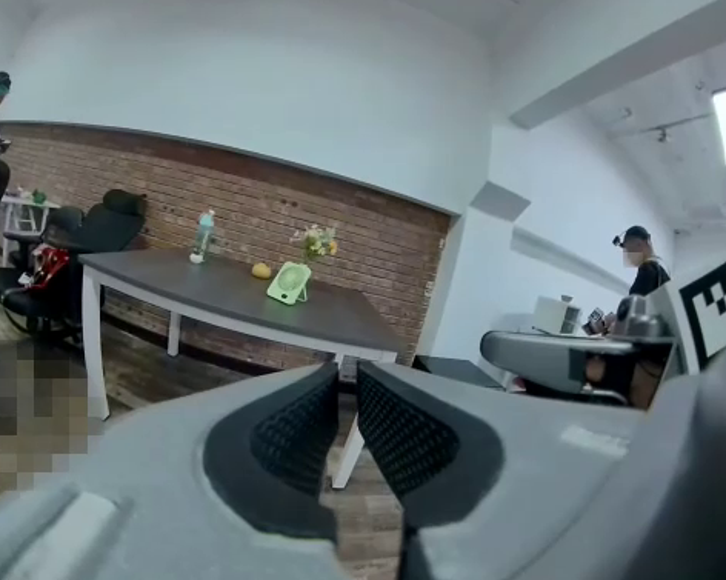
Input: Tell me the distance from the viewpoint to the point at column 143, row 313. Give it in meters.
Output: 1.321
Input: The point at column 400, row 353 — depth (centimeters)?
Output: 79.7
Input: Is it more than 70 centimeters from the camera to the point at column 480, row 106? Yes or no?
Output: yes
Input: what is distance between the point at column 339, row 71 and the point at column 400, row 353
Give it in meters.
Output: 1.661
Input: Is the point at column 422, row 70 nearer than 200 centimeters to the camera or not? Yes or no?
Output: yes
